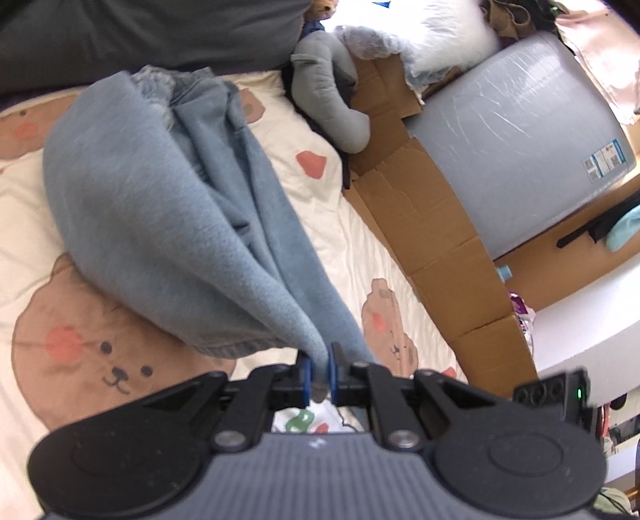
depth reading for the wrapped grey mattress at [516, 136]: 54.9 cm.
estimated 3D distance, the grey neck pillow at [332, 92] to point [331, 240]: 31.0 cm.
d(the wrapped grey mattress at [516, 136], point [343, 59]): 46.6 cm.
point [323, 263] vs point [415, 279] closest: Point [323, 263].
point [371, 37] z distance from camera: 54.0 cm.
depth reading for the grey neck pillow at [332, 92]: 52.4 cm.
point [423, 241] depth (from camera): 72.0 cm.
